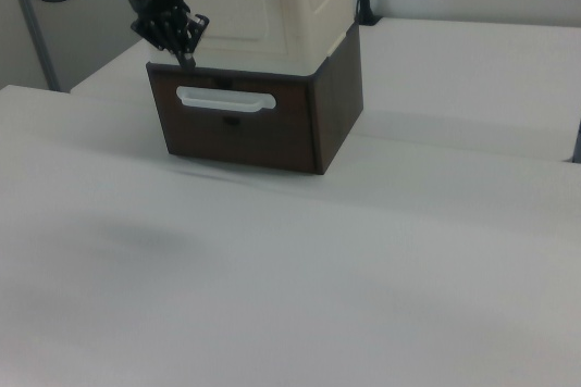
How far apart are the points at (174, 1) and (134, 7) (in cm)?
5.8
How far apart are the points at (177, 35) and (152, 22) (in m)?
0.04
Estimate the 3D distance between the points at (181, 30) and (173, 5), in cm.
5.0
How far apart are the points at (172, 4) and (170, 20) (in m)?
0.03
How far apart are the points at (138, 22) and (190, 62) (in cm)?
9.8
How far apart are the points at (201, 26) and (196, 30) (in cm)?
1.0
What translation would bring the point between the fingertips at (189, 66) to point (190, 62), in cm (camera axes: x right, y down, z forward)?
0.4, -0.4, -2.0
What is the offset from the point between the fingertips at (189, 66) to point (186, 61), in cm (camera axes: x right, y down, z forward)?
-0.2, -0.5, -2.1
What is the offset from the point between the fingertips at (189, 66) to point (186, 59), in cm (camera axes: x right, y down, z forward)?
-0.2, -0.9, -2.2
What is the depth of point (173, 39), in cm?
97.3
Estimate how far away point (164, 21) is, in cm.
94.4
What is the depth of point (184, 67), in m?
1.02
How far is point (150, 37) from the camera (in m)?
1.00
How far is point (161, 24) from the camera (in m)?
0.96
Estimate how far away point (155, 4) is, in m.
0.91
